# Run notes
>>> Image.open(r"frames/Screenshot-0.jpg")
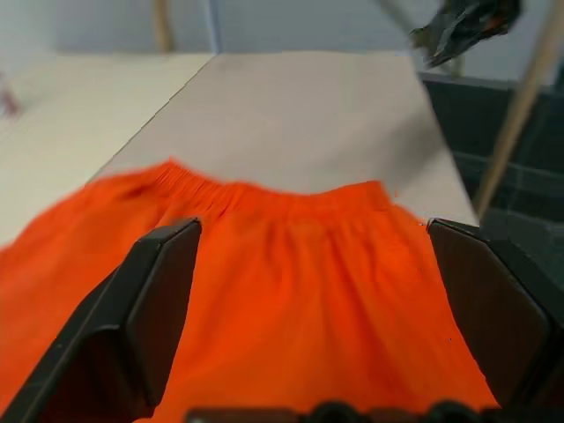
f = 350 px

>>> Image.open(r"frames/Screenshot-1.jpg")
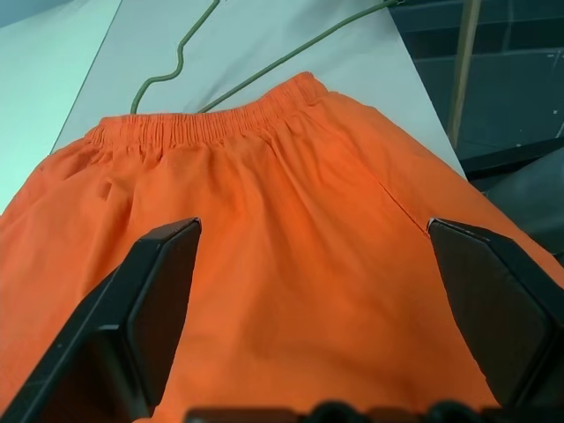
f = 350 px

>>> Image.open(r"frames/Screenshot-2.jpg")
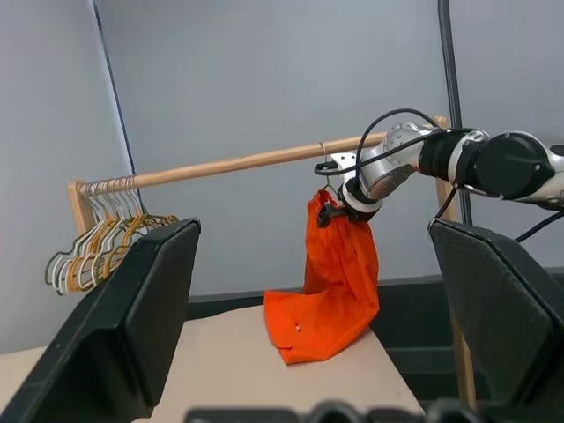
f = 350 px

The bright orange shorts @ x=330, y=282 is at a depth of 66.8 cm.
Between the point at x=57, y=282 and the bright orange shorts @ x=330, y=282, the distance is 50.5 cm.
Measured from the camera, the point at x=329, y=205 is 55.5 cm away.
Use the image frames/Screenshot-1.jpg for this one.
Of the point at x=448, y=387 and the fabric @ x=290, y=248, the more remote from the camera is the fabric @ x=290, y=248.
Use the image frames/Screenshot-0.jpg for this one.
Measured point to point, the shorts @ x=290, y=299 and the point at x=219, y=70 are 52.5 cm apart.
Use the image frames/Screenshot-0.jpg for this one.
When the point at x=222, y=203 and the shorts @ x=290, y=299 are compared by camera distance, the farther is the point at x=222, y=203.
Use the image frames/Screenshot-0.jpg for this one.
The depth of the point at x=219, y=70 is 62.6 cm.
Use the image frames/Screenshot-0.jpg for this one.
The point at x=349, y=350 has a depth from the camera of 19.3 cm.
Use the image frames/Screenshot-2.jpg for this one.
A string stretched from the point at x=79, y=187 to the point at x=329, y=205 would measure 54.4 cm.
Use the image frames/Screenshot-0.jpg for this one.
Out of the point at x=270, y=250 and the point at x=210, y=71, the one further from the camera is the point at x=210, y=71.
